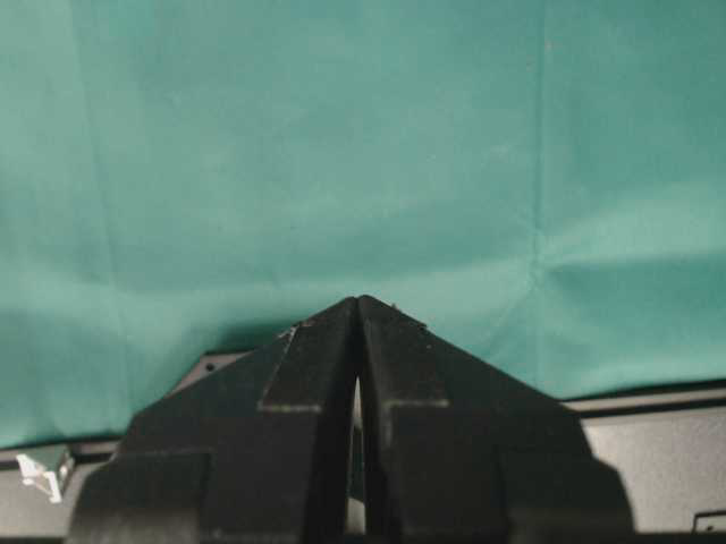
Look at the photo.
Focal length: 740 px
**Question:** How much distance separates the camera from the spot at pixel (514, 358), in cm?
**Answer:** 27.8

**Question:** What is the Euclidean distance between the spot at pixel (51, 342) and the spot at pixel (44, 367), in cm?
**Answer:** 1.1

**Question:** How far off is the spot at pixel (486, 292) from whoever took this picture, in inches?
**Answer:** 10.7

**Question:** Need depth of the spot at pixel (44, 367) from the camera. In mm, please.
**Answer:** 279

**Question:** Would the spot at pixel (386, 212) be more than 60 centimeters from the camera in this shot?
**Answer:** no

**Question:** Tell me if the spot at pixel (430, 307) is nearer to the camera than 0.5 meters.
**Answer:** yes

